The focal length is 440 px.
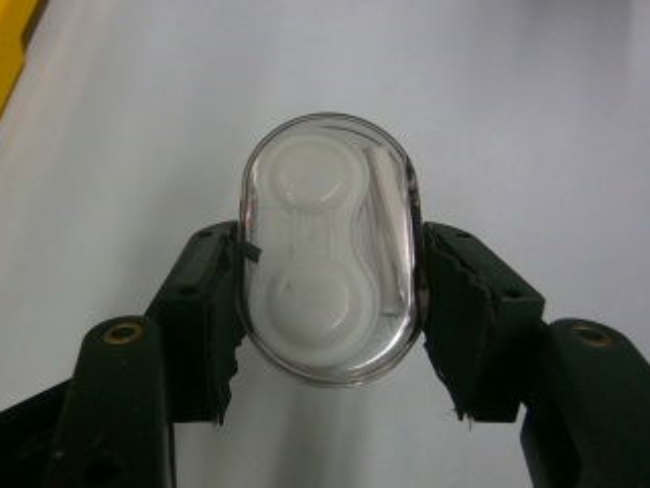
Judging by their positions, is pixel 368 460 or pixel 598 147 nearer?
pixel 368 460

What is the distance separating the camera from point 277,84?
0.206 meters

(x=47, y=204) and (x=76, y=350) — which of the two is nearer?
(x=76, y=350)

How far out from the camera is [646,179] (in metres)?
0.188

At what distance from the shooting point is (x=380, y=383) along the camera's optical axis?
16.3 centimetres

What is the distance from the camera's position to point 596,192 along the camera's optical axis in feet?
0.612

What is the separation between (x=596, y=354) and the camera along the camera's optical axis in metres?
0.067

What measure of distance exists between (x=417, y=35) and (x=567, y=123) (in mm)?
78

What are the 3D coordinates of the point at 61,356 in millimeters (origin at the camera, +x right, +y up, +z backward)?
(-105, -45, -166)

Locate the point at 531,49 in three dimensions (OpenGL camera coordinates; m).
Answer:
(0.094, 0.089, -0.209)

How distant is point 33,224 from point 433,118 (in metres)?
0.183

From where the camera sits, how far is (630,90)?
0.660ft

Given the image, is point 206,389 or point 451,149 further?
point 451,149

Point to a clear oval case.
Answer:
[326, 245]

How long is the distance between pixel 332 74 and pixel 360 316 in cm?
15.9

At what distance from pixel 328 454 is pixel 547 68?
18.9 cm

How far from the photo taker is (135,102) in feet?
0.671

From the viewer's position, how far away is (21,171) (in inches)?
7.61
